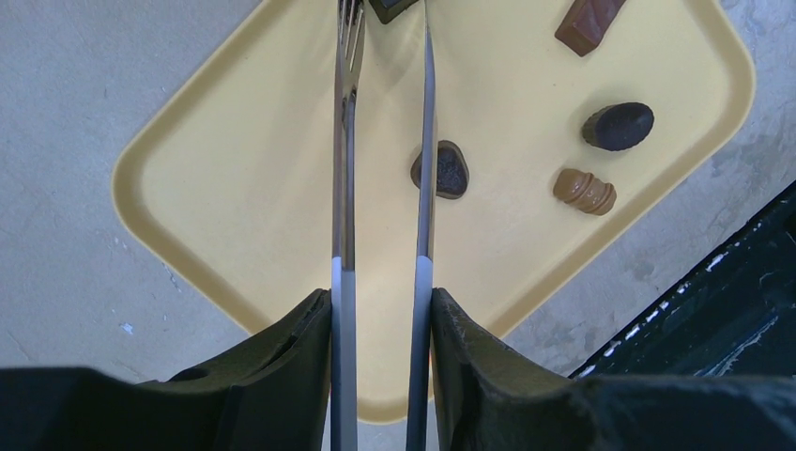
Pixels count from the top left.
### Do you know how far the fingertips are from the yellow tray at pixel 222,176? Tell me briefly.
Close to 12.7 cm.

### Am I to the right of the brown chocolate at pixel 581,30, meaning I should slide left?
No

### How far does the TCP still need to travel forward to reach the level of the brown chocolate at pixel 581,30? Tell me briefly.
13.2 cm more.

